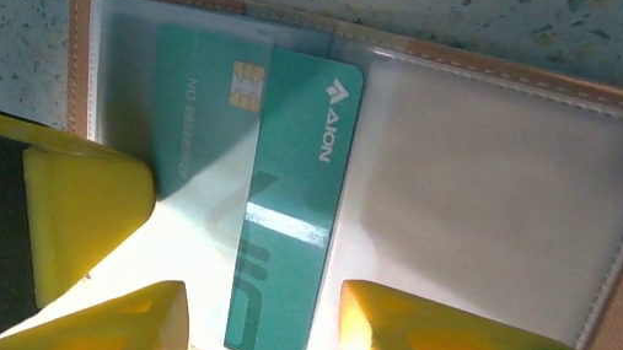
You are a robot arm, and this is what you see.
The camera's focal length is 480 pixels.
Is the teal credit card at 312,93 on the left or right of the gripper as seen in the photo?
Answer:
right
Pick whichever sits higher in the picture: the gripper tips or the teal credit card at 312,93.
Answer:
the teal credit card at 312,93
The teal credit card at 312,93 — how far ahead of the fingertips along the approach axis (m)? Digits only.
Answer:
0.029
